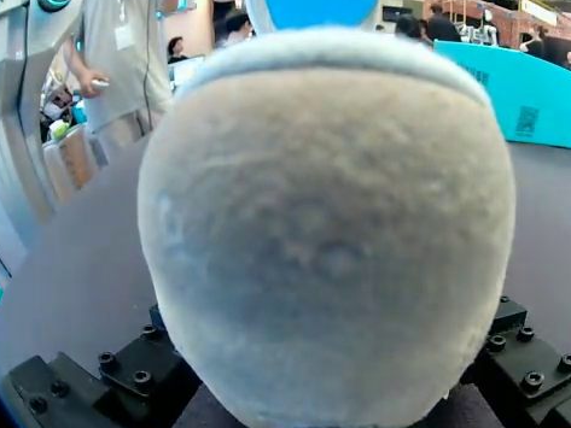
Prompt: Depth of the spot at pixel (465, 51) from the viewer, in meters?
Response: 0.315 meters

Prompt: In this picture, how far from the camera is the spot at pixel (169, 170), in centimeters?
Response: 4.4 centimeters

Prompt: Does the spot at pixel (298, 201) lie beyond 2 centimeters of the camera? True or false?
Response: true

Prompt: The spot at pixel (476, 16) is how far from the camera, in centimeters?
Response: 309.1 centimeters

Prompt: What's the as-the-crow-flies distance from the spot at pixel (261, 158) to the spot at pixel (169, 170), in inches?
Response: 0.7 inches

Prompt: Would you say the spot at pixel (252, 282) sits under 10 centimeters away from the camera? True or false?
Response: true

